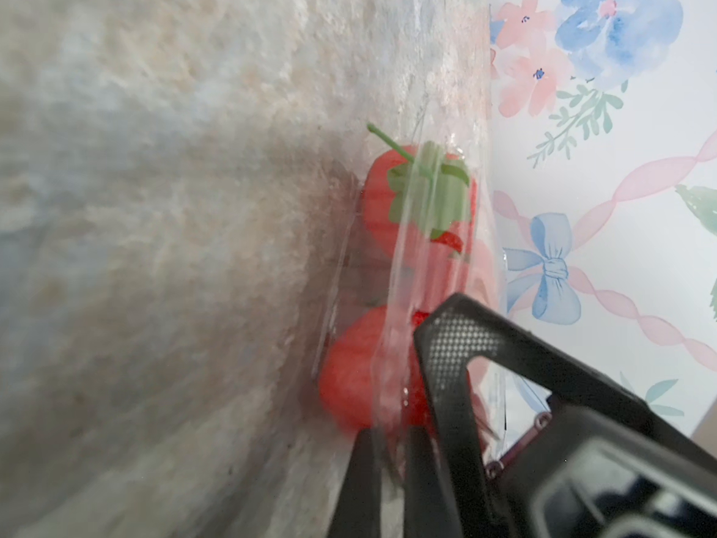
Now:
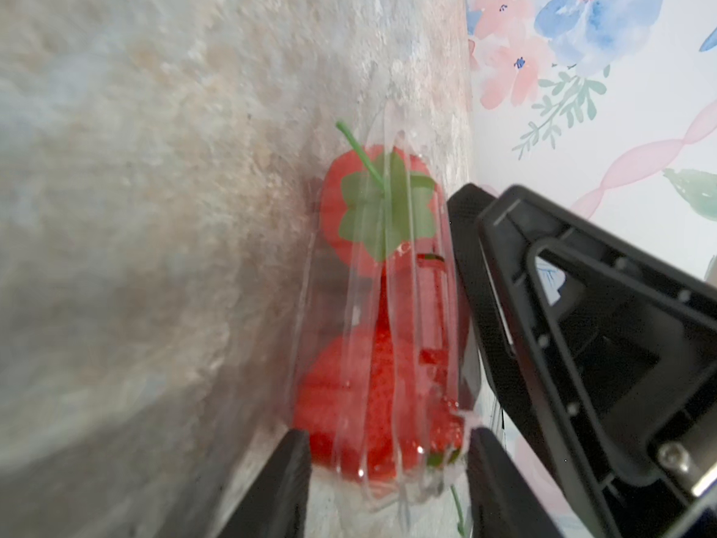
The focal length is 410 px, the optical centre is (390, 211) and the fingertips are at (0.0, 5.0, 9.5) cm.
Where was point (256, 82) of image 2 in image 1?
[325, 96]
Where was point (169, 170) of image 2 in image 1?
[264, 174]
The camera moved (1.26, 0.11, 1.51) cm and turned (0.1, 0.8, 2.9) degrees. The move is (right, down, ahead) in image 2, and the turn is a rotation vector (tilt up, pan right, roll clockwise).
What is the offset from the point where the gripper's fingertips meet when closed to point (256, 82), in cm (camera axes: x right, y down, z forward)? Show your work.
Match in image 1: (325, 96)
Lens distortion: small
With the camera's turn undone = (325, 96) rotated by (-0.1, -0.8, -2.9) degrees = (313, 100)
Shift in x = 313 - 256 = 57 px
Pixels from centre = 313 - 390 = -77 px
Depth = (focal length · move right - pixels from centre · move ahead) / shift = (410 · 1.26 - (-77) · 1.51) / 57 = (516.6 - (-116.27)) / 57 = 632.87 / 57 = 11.1 cm
Right of the camera ≈ -3.6 cm
Down from the camera ≈ -3.3 cm
Offset = (right, down, depth) - fingertips = (-3.6, -3.3, 11.1) - (0.0, 5.0, 9.5) = (-3.6, -8.3, 1.6) cm
Between the fingers? no
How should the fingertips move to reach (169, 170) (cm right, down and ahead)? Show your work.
Match in image 1: (264, 174)
Lens distortion: small
With the camera's turn undone = (264, 174) rotated by (-0.1, -0.8, -2.9) degrees = (256, 181)
Shift in x = 256 - 169 = 87 px
Pixels from centre = 256 - 390 = -134 px
Depth = (focal length · move right - pixels from centre · move ahead) / shift = (410 · 1.26 - (-134) · 1.51) / 87 = (516.6 - (-202.34)) / 87 = 718.94 / 87 = 8.3 cm
Right of the camera = (x - centre x) · depth / focal length = (169 - 390) · 8.3 / 410 = -4.5 cm
Down from the camera = (y - centre y) · depth / focal length = (170 - 211) · 8.3 / 410 = -0.8 cm
Offset = (right, down, depth) - fingertips = (-4.5, -0.8, 8.3) - (0.0, 5.0, 9.5) = (-4.5, -5.8, -1.2) cm
Between the fingers? no
